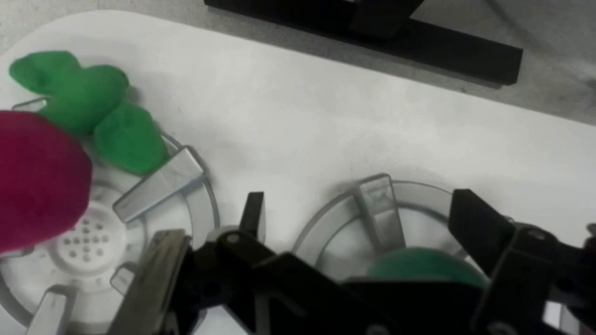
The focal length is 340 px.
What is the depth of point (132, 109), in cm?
17.5
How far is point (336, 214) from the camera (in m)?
0.193
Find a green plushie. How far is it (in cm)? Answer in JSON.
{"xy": [127, 137], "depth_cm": 17.2}
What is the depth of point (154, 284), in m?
0.091
